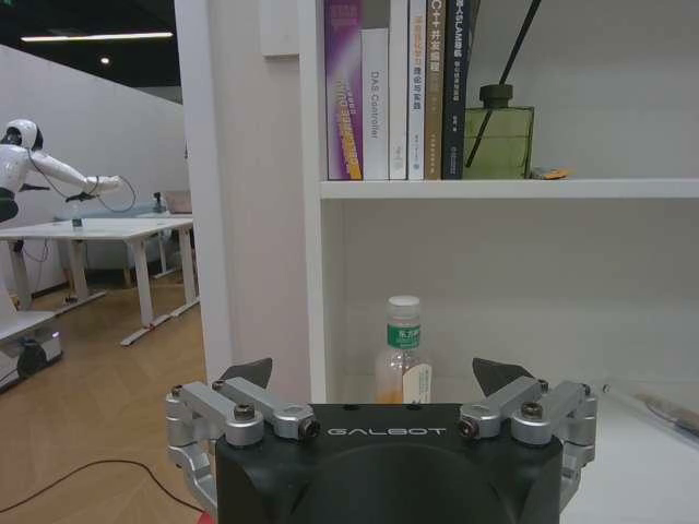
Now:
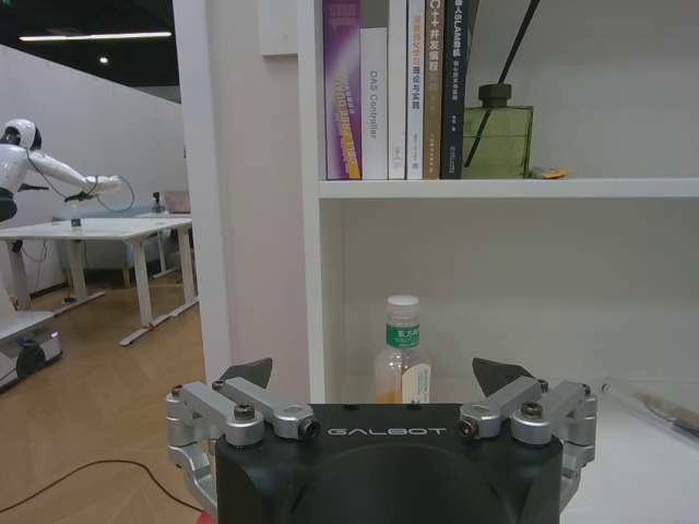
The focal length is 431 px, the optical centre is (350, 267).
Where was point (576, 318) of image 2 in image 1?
[576, 318]
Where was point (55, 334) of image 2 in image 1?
[56, 334]
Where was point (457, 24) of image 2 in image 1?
[458, 25]
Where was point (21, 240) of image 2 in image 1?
[22, 240]
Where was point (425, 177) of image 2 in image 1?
[426, 177]
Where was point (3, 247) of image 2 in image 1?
[4, 247]
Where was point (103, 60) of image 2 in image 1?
[104, 61]
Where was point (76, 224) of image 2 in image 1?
[77, 224]
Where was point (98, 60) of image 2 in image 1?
[99, 61]
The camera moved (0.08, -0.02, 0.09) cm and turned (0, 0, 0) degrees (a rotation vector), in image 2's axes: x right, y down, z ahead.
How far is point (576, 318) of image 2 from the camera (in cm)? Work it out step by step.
Same point in image 1: (576, 318)
Lens distortion: small
Without the rotation = (576, 318) rotated by (0, 0, 0) degrees = (576, 318)
Shift in x = 576 - 576 = 0 px, too small to triangulate
Estimated depth ≈ 71.3 cm
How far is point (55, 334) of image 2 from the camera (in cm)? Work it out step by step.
Same point in image 1: (56, 334)
Lens distortion: small
Without the rotation = (56, 334) rotated by (0, 0, 0) degrees = (56, 334)
Shift in x = 56 - 55 = 1 px, too small to triangulate
Estimated depth ≈ 256.3 cm
